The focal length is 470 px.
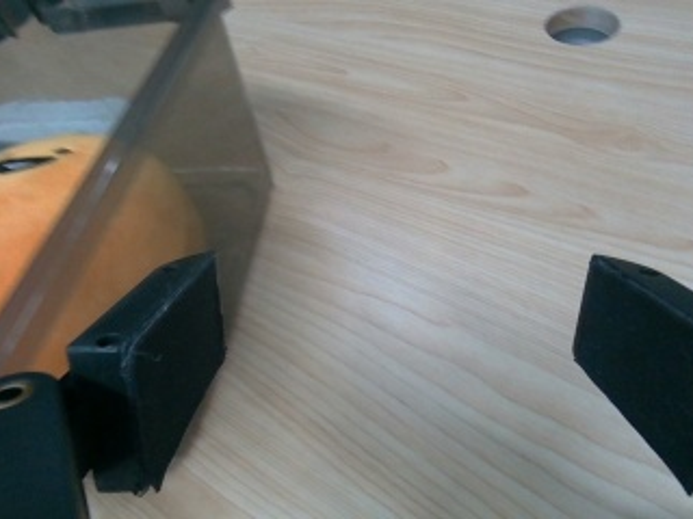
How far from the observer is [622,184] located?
0.833 feet

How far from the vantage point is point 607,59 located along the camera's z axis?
0.313 metres

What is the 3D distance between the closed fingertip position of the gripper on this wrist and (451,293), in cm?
13.4

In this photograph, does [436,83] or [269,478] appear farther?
[436,83]

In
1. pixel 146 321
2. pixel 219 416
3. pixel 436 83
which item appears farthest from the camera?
pixel 436 83

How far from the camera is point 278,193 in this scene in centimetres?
30.2

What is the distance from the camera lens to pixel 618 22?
1.091ft

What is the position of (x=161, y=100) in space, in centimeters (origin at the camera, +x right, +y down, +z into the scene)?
(-6.2, -5.4, 15.8)

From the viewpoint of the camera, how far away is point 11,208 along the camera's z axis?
0.565 ft

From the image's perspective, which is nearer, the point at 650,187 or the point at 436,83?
the point at 650,187

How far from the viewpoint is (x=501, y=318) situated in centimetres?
22.5

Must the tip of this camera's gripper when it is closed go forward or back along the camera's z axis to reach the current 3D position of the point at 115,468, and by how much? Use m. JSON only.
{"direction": "back", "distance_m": 0.044}

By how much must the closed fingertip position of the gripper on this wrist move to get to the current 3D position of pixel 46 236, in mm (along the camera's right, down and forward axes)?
(-92, -13, 16)

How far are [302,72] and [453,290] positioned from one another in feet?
0.756

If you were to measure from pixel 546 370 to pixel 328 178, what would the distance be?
17.1 cm

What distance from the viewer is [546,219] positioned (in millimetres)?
251

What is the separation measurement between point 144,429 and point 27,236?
0.442 ft

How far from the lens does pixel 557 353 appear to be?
0.211 m

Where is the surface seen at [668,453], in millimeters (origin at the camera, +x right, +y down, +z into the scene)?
(52, 31, 74)

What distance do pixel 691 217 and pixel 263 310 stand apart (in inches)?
8.91

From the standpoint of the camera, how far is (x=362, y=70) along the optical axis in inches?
14.10

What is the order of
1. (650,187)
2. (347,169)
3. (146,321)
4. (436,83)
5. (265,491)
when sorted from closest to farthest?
1. (146,321)
2. (265,491)
3. (650,187)
4. (347,169)
5. (436,83)

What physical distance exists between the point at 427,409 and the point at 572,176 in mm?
156

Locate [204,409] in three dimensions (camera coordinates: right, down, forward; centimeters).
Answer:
(-6.9, 7.3, 23.0)

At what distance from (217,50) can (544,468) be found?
23.1cm

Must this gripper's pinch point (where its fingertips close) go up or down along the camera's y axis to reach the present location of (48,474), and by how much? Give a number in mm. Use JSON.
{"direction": "down", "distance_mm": 16}

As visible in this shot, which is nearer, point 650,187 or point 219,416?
point 219,416
